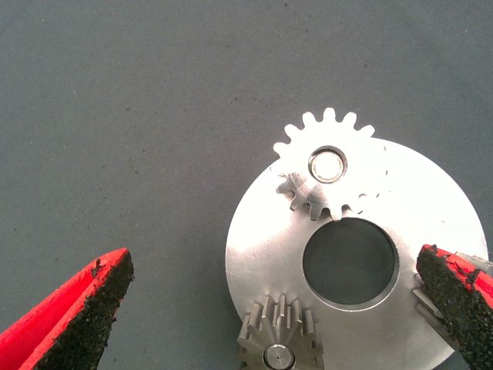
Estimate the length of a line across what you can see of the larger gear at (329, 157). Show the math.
True size ~ 4.6 cm
Endpoints: (326, 109), (334, 219)
Size in pixels = sqrt((334 - 326)**2 + (219 - 109)**2) = 110 px
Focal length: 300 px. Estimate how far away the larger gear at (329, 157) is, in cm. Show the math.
Depth = focal length * true size / size in pixels = 300 * 4.6 / 110 = 12.5 cm
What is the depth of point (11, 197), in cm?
19.4
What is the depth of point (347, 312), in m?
0.157
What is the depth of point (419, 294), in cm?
14.9
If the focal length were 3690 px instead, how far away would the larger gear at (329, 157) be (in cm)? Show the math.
Depth = focal length * true size / size in pixels = 3690 * 4.6 / 110 = 154.3 cm
